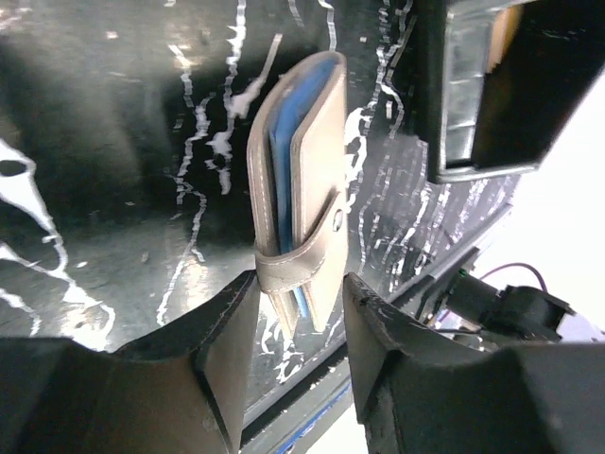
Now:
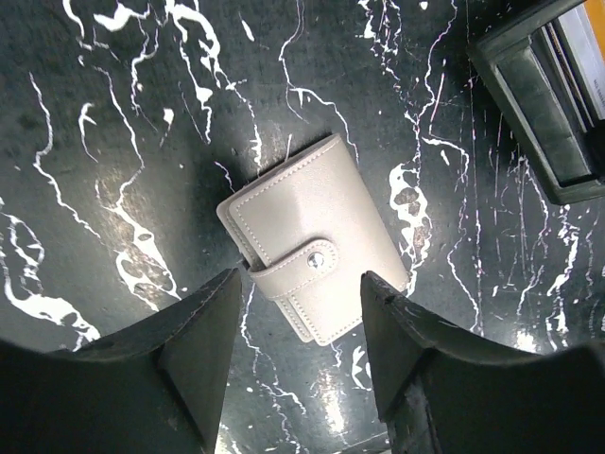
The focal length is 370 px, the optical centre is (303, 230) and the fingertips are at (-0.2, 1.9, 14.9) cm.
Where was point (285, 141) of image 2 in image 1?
[270, 39]
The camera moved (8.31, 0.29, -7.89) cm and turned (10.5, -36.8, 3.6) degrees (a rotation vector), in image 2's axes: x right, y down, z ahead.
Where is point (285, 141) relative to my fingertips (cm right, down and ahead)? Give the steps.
Match in image 1: (270, 39)
Lens distortion: small
Without the rotation = (270, 39) rotated by (-10.5, 36.8, -3.6) degrees = (512, 93)
Parallax in x = 512 - 285 = 227 px
Pixels from centre = 512 - 303 = 209 px
Depth = (focal length · move right - pixels from centre · move ahead) / parallax = (370 · 8.31 - 209 · (-7.89)) / 227 = (3074.7 - (-1649.01)) / 227 = 4723.71 / 227 = 20.8 cm
Right of the camera = (x - centre x) · depth / focal length = (285 - 303) · 20.8 / 370 = -1.0 cm
Down from the camera = (y - centre y) · depth / focal length = (141 - 230) · 20.8 / 370 = -5.0 cm
From the fingertips = (right, down, depth) - fingertips = (-1.0, -5.0, 20.8) - (-0.2, 1.9, 14.9) = (-0.8, -6.9, 5.9) cm
Between the fingers? no
